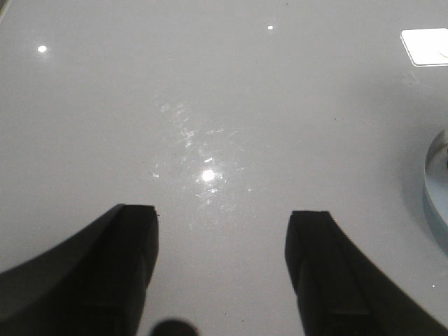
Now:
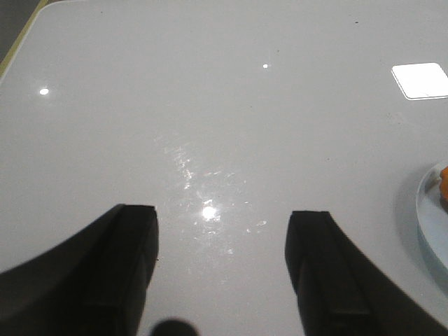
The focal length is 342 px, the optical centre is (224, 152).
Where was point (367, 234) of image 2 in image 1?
[370, 195]
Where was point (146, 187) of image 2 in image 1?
[147, 143]
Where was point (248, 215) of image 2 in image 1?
[250, 174]
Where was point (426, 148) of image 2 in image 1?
[435, 112]
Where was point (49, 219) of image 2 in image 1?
[47, 172]
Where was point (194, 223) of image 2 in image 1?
[196, 180]
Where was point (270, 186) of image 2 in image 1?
[274, 146]
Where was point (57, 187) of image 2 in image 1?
[55, 141]
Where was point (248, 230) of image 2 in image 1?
[250, 190]
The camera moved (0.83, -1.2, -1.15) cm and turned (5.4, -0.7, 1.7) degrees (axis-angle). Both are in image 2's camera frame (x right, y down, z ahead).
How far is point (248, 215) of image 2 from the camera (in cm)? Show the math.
In image 1: (250, 174)
Lens distortion: small
With the camera's turn undone = (250, 174) rotated by (-5.4, 0.7, -1.7) degrees = (256, 206)
Parallax in y = 206 - 215 = -9 px, too small to triangulate
Estimated depth ~ 38.9 cm
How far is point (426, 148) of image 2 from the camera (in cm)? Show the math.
In image 1: (435, 112)
Lens distortion: small
With the camera's turn undone = (435, 112) rotated by (-5.4, 0.7, -1.7) degrees = (438, 138)
Parallax in x = 438 - 426 = 12 px
Pixels from centre = 438 - 224 = 214 px
Depth = (focal length * move right - pixels from centre * move ahead) / parallax = (342 * 0.83 - 214 * (-1.15)) / 12 = (283.86 - (-246.1)) / 12 = 529.96 / 12 = 44.2 cm
